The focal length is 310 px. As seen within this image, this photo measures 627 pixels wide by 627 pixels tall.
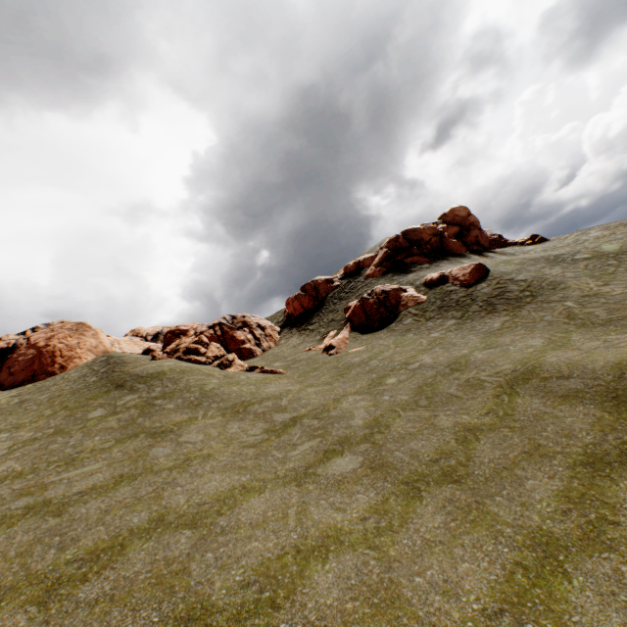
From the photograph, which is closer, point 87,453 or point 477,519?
point 477,519

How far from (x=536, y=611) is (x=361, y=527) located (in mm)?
3498

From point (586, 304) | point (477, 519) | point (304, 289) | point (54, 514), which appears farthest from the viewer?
point (304, 289)

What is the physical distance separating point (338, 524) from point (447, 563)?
2539mm

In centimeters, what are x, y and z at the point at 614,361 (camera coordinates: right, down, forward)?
(1062, 171, 1105)

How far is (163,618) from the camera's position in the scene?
236 inches

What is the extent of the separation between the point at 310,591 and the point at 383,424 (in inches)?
267

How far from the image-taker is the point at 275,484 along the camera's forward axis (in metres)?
9.81

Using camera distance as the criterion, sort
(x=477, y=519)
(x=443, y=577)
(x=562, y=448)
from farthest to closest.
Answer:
(x=562, y=448)
(x=477, y=519)
(x=443, y=577)

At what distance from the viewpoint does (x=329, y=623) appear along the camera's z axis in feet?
18.1

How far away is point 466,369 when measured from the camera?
1438cm

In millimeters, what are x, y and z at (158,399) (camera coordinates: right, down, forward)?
(-8521, 4704, 17203)

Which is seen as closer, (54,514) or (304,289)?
(54,514)

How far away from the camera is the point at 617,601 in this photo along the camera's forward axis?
5145mm

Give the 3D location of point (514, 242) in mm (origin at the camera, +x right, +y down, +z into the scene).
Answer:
(27072, -9551, 42156)

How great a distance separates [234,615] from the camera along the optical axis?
5.84 metres

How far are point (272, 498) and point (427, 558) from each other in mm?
4392

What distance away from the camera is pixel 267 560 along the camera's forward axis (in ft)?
22.8

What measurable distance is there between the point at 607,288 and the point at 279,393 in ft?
64.5

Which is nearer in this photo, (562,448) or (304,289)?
(562,448)

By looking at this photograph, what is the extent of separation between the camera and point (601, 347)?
1266 centimetres

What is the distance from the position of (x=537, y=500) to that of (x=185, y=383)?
17300 millimetres

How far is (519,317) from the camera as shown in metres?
18.5
